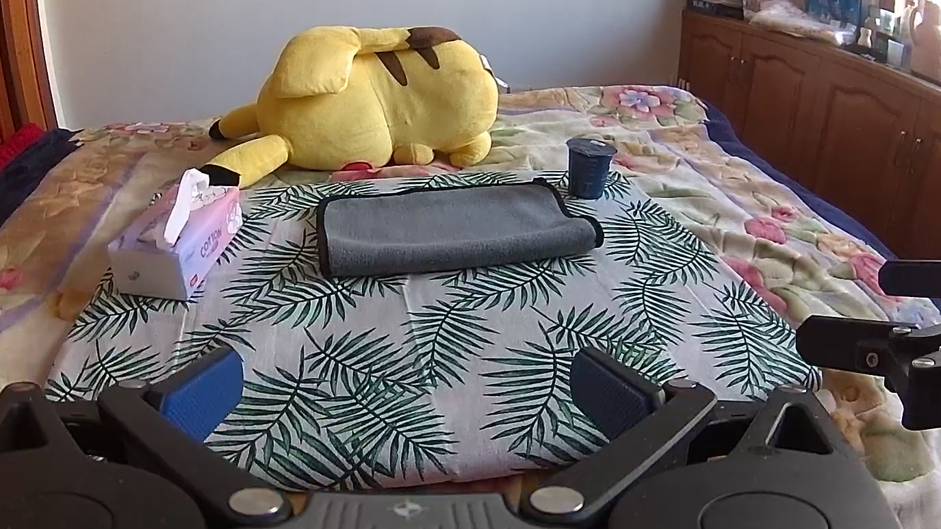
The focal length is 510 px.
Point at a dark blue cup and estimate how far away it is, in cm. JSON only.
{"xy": [589, 157], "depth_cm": 62.2}
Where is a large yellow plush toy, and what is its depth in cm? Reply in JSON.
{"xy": [345, 94], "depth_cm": 74.0}
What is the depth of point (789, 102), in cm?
123.7
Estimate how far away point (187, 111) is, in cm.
173.2
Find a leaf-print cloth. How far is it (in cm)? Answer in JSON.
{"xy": [399, 379], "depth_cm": 37.1}
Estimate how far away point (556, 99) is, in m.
1.08
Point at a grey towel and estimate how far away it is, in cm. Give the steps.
Location: (418, 230)
Opposite edges: (317, 239), (591, 218)
Apparent span = √((591 - 317)² + (239 - 218)²) = 275 px
Physical span ≈ 29.1 cm
Distance = focal length × physical span / apparent span = 510 × 29.1 / 275 = 54.0 cm
